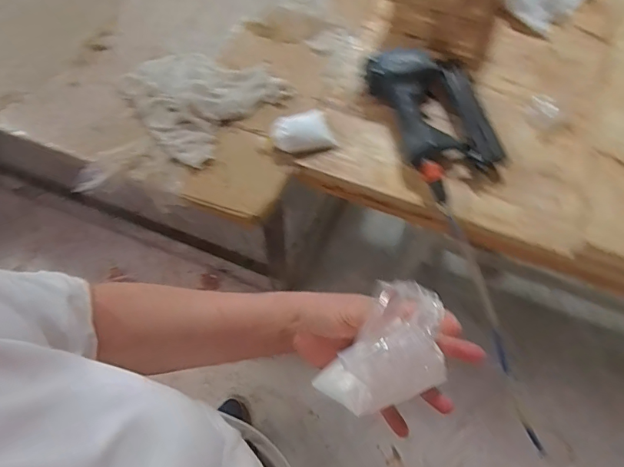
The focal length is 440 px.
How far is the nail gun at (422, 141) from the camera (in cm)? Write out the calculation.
Endpoints: (418, 49), (479, 170)
Actual size: about 21.7 cm
Size in pixels = sqrt((479 - 418)^2 + (170 - 49)^2) = 136 px
Depth = focal length * actual size / size in pixels = 440 * 21.7 / 136 = 70.2 cm
